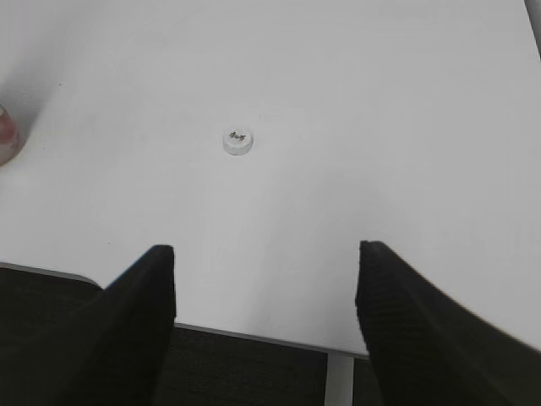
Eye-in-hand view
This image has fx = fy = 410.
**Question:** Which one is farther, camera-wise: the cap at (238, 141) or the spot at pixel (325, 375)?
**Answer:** The spot at pixel (325, 375).

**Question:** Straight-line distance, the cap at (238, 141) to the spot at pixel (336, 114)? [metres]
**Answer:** Approx. 0.117 metres.

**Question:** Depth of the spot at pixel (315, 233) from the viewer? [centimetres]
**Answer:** Approx. 38.4 centimetres.

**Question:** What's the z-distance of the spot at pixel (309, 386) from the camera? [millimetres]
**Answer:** Approx. 1029 millimetres.

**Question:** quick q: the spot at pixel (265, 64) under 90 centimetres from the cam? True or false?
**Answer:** True.

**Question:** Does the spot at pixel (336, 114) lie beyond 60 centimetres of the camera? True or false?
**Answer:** False.

